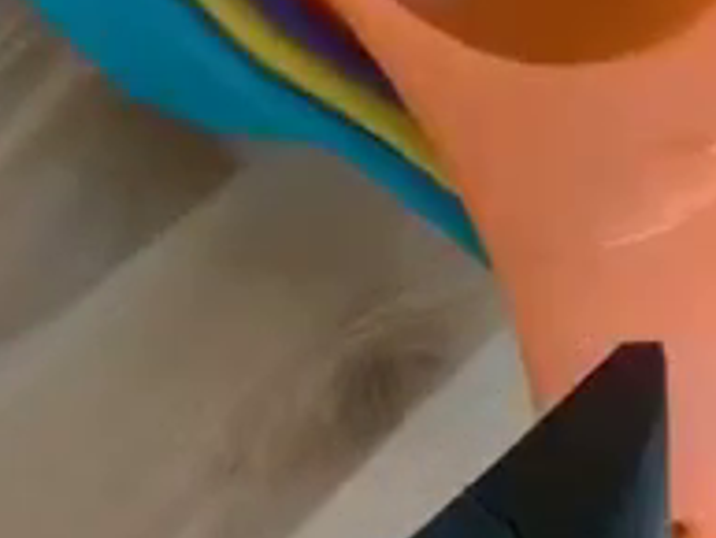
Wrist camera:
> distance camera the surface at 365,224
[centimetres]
roughly 17.3 cm
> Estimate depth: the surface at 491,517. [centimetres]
roughly 7.2 cm
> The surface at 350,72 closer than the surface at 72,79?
yes
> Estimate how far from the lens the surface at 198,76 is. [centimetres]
roughly 12.0 cm
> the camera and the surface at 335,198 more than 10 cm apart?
yes
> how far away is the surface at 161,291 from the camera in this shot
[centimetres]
roughly 16.1 cm
